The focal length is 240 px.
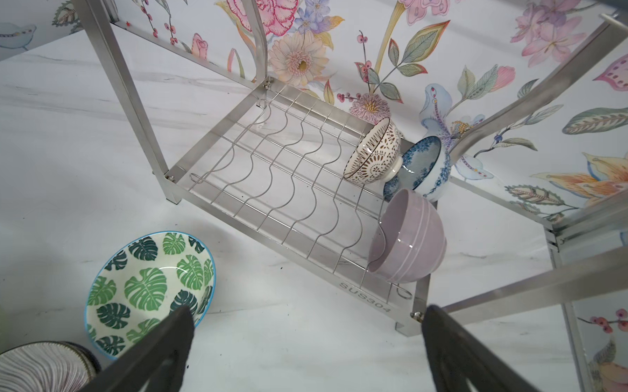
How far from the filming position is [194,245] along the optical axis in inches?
11.22

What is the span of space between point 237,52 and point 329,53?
0.759 ft

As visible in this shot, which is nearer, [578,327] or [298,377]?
[298,377]

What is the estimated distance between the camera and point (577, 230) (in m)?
0.493

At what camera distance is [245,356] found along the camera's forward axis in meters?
0.285

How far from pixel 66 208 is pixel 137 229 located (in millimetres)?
105

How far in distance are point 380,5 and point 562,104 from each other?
335mm

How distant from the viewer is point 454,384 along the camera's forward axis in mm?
83

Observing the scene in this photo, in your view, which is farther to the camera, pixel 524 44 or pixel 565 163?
pixel 565 163

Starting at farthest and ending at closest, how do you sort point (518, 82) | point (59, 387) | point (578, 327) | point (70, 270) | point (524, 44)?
point (578, 327)
point (518, 82)
point (524, 44)
point (70, 270)
point (59, 387)

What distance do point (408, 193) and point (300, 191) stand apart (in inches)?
7.45

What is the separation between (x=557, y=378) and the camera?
0.347 metres

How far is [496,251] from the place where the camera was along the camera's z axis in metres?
0.437

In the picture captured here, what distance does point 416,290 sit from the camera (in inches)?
12.66

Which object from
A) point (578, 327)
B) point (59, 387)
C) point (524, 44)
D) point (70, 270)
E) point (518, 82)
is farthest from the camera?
point (578, 327)

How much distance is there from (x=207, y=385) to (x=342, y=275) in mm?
203

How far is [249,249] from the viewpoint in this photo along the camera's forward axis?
1.143 feet

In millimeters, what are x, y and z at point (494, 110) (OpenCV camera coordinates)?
(332, -149, 437)

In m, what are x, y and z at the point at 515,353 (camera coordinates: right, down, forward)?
(0.284, 0.208, 0.352)

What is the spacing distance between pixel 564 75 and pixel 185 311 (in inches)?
14.37

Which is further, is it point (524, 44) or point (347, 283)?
point (524, 44)

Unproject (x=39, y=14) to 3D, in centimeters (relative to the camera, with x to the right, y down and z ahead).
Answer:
(-61.8, -38.2, 48.5)

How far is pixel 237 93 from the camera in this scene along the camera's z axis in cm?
51.8
